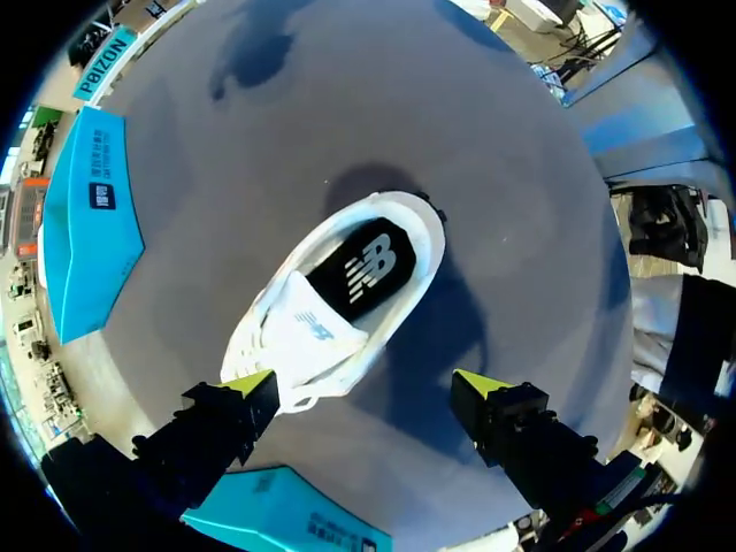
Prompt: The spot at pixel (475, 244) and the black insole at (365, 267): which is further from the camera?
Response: the spot at pixel (475, 244)

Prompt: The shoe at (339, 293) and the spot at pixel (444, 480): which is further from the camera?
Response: the spot at pixel (444, 480)

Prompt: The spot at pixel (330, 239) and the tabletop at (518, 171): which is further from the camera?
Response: the tabletop at (518, 171)

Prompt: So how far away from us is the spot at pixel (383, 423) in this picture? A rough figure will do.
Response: 27 cm

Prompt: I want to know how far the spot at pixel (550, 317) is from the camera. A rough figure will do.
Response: 24 cm

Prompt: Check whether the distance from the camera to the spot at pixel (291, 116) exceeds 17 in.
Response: no

